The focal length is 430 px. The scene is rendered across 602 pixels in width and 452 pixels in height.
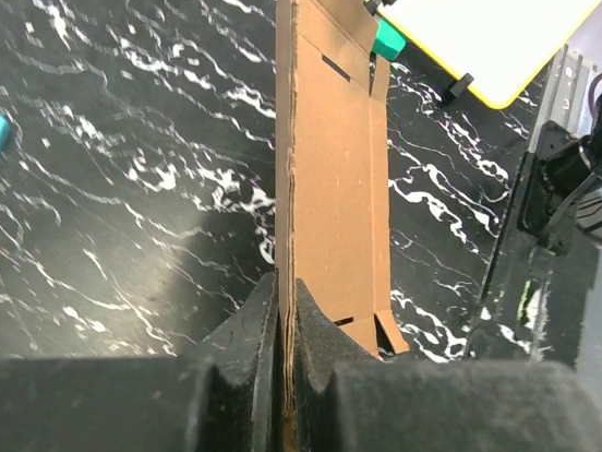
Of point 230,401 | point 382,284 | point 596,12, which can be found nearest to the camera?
point 230,401

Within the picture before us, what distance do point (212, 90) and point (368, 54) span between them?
0.524ft

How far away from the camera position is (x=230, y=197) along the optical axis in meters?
0.39

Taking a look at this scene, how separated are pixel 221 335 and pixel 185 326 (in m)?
0.26

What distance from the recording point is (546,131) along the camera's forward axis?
23.10 inches

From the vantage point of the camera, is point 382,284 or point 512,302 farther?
point 512,302

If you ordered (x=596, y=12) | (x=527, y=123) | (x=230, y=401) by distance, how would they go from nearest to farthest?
(x=230, y=401), (x=527, y=123), (x=596, y=12)

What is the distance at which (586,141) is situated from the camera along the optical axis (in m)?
0.49

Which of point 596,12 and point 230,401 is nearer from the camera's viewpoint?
point 230,401

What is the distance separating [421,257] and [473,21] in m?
0.31

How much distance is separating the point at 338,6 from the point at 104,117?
222 mm

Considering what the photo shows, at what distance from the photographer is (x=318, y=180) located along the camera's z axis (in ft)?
0.96

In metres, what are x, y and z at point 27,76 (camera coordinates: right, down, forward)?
(-0.240, -0.131, 0.369)

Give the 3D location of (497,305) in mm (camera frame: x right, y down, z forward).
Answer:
(204, 82, 446)

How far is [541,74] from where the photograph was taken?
64.7 centimetres

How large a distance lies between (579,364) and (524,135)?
0.29 meters

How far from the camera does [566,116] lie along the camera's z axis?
62.6 cm

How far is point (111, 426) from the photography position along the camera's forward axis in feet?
0.10

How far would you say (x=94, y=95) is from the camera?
383 millimetres

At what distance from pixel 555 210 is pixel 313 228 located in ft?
1.23

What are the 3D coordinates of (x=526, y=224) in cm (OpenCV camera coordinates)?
(26.0, -0.2, 49.8)

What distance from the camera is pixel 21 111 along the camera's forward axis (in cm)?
35.4

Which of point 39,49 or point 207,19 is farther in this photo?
point 207,19
